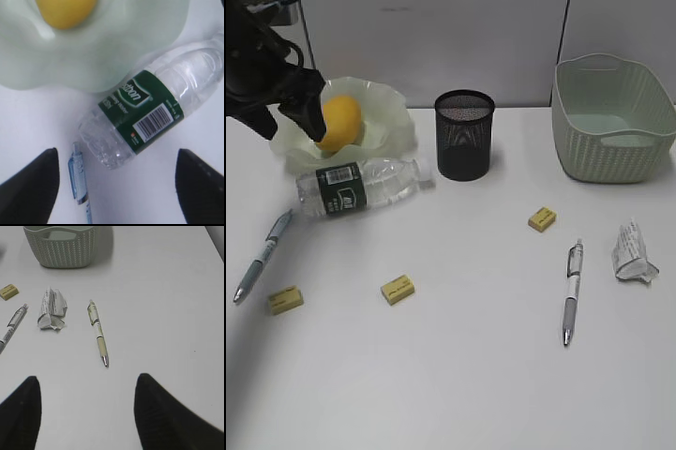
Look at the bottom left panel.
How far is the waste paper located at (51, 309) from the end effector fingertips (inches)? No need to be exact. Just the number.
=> 13
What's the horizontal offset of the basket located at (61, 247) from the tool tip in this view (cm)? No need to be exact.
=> left by 4
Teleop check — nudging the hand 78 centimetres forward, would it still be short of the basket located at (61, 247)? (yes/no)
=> no
